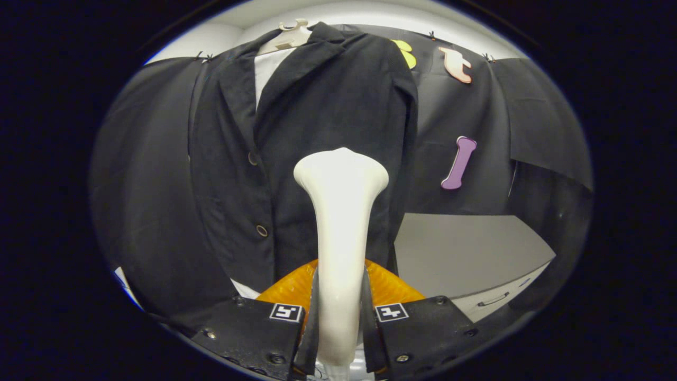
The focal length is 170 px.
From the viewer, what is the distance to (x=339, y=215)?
4.97 inches

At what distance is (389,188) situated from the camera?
229mm

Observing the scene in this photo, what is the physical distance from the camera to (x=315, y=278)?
10.6 cm

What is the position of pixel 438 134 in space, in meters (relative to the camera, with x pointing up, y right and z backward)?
(0.286, 0.402, -0.601)

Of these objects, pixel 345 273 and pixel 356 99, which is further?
pixel 356 99

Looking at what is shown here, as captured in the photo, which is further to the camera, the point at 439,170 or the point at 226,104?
the point at 439,170

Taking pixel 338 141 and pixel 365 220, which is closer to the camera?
pixel 365 220

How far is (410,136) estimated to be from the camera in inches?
9.02

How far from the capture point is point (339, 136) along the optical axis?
207 mm

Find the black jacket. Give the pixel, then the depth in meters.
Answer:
(303, 120), 0.201 meters

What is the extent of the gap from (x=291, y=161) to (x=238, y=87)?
0.612 ft

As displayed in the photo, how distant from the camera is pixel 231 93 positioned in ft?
0.599

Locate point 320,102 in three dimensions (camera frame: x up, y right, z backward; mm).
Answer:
(138, -30, -195)

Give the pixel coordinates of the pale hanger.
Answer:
(290, 36)

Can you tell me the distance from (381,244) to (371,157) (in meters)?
0.148

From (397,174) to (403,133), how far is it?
7.2 cm

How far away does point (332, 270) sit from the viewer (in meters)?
0.107

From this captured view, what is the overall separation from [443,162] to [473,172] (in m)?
0.202

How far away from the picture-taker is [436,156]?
64.0 centimetres
